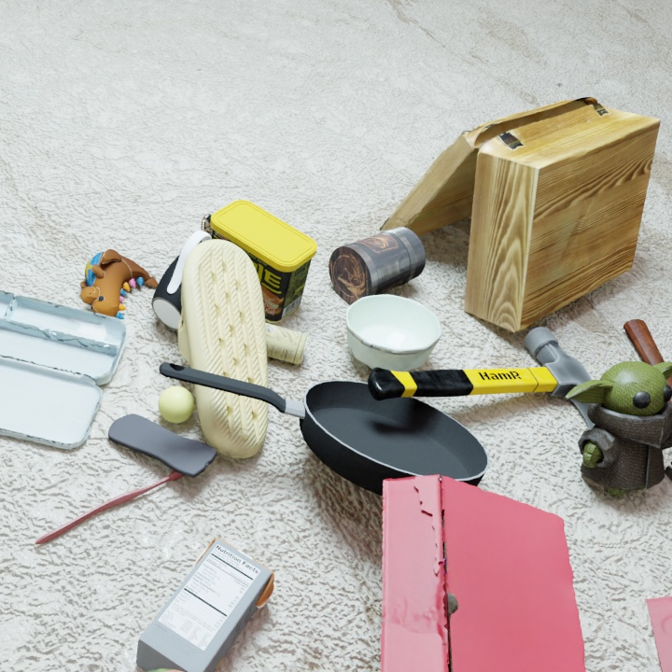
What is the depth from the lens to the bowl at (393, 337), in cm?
104.7
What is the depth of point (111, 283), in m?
1.025
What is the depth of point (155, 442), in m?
0.896
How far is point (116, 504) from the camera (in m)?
0.848
